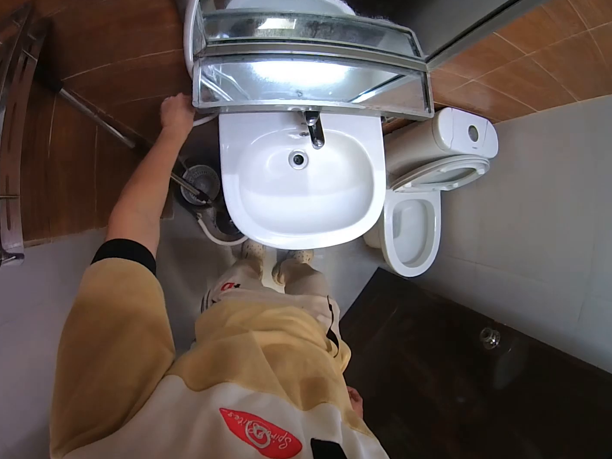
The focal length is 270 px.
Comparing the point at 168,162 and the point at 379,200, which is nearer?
the point at 168,162

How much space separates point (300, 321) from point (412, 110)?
0.498 metres

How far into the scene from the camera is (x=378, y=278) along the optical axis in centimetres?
149.3

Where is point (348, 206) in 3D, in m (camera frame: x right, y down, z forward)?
(0.127, -0.068, 0.780)

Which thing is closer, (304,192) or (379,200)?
(379,200)

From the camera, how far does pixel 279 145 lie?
75.1cm

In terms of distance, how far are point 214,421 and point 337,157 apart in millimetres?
732

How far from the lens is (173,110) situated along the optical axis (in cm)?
44.5

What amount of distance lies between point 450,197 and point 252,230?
1014 mm

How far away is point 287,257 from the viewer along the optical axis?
147.9cm

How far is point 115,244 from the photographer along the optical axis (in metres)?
0.233

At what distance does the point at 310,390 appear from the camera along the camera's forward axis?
0.311 metres

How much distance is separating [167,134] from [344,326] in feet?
4.339

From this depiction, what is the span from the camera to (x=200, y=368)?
22.4cm

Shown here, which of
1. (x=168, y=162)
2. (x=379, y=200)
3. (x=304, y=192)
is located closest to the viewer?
(x=168, y=162)

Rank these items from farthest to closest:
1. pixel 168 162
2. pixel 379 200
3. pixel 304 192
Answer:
pixel 304 192, pixel 379 200, pixel 168 162

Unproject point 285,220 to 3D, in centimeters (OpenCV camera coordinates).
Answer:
(-5.4, -2.4, 70.0)

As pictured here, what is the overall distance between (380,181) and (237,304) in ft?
1.577

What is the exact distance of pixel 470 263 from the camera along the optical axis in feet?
3.579

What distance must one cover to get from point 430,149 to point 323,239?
1.651 feet

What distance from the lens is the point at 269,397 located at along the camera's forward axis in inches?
9.34

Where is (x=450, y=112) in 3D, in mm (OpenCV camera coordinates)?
(480, -370, 714)
